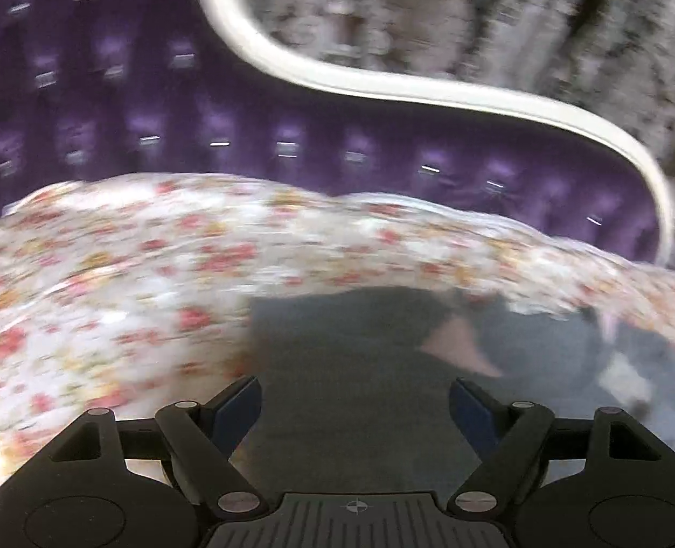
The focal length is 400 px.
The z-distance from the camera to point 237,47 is 46 cm.
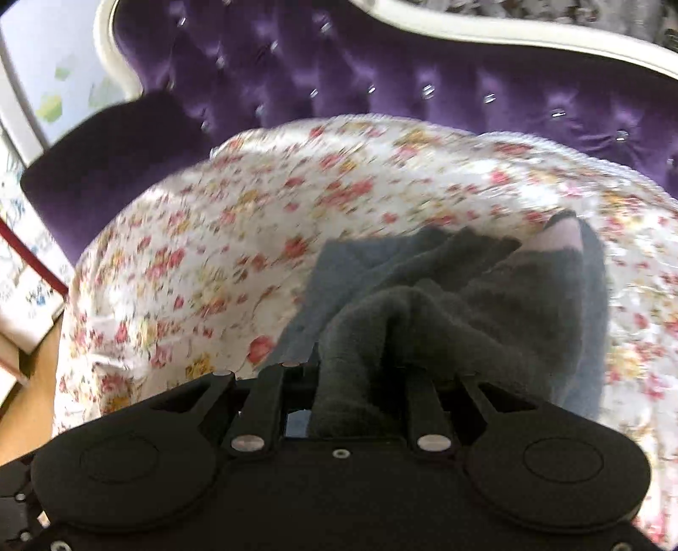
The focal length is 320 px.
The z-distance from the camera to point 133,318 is 27 cm.
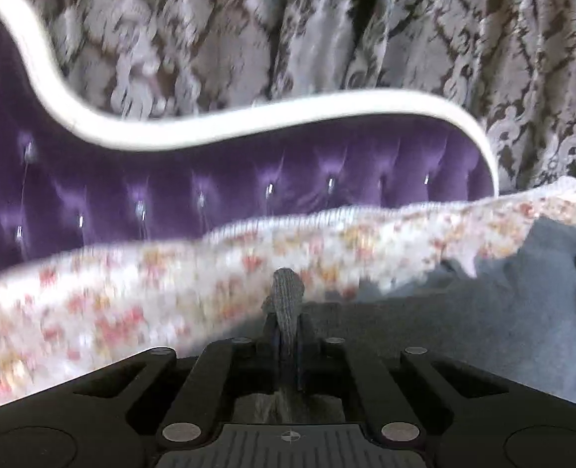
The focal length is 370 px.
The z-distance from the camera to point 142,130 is 49 cm.
